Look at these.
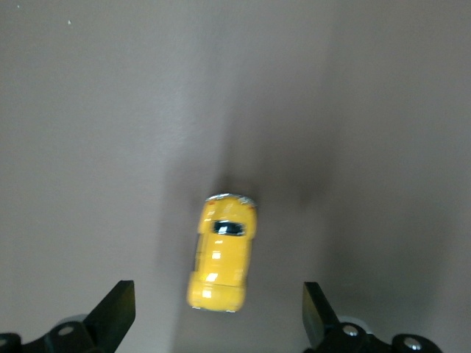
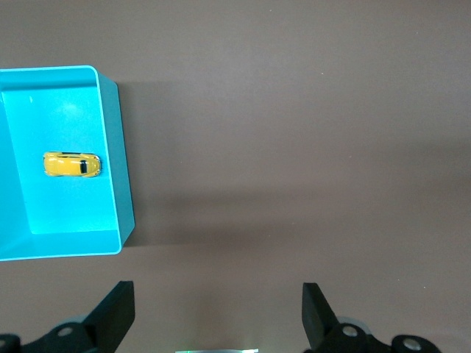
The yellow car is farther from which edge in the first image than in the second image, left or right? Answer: Left
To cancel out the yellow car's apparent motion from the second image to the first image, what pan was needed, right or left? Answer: Right
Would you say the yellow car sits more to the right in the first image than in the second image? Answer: Yes
